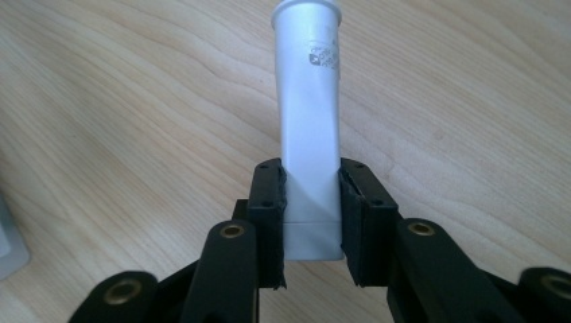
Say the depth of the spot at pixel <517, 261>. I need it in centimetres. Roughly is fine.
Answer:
14 centimetres
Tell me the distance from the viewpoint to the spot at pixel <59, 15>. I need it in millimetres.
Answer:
179 millimetres
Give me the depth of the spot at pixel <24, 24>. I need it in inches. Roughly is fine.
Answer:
7 inches
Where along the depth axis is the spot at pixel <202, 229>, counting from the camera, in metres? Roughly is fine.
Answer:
0.14 metres
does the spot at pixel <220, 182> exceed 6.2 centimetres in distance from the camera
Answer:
Yes
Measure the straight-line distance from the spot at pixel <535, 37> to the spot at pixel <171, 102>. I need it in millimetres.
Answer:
213 millimetres
